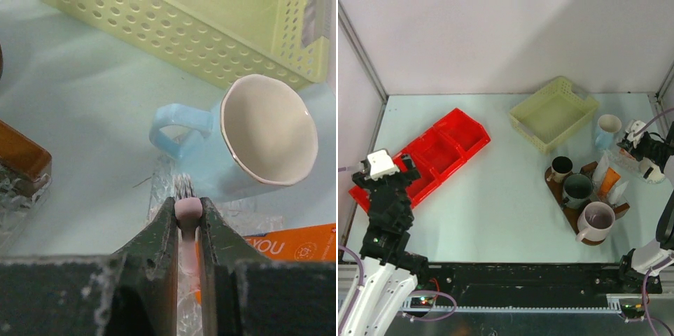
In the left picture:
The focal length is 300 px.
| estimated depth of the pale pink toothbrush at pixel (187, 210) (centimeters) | 12.0 |
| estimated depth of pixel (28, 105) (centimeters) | 26.4 |
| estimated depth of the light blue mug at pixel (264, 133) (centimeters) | 24.4 |
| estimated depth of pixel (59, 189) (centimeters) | 25.5 |
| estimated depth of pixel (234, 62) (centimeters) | 29.1 |
